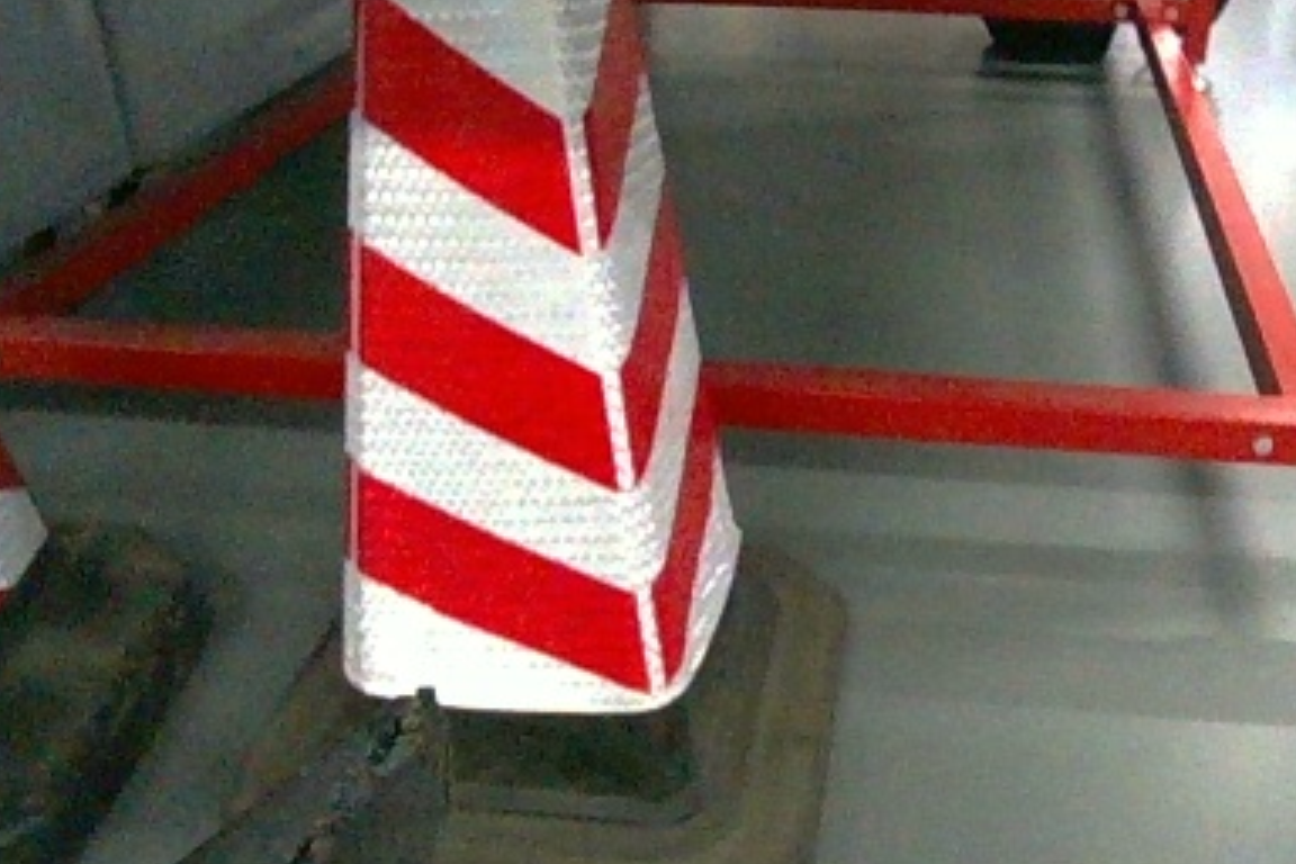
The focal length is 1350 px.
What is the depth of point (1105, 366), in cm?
139.6
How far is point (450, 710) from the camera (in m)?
0.80
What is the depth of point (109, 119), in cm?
150.8
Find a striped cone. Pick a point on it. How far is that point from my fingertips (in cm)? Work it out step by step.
Where the fingertips would meet: pixel (950, 725), depth ≈ 10.1 cm
Striped cone: pixel (538, 507), depth ≈ 73.3 cm
Ahead = object depth - fingertip depth = 73.3 - 10.1 = 63.2 cm
Right of the fingertips ≈ -16.9 cm
Down from the fingertips ≈ 2.4 cm
Total distance = √(ahead² + right² + down²) = √(63.2² + (-16.9)² + 2.4²) = 65.5 cm
